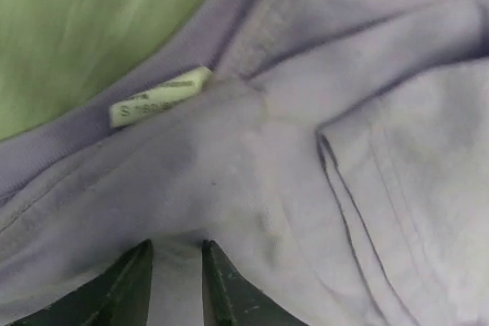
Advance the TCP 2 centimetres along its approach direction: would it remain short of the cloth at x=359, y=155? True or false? true
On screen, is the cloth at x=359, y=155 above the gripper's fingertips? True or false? True.
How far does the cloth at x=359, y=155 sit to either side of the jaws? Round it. To be in line with the cloth at x=359, y=155, the fingertips should slide 7 centimetres right.
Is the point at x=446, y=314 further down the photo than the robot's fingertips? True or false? True.
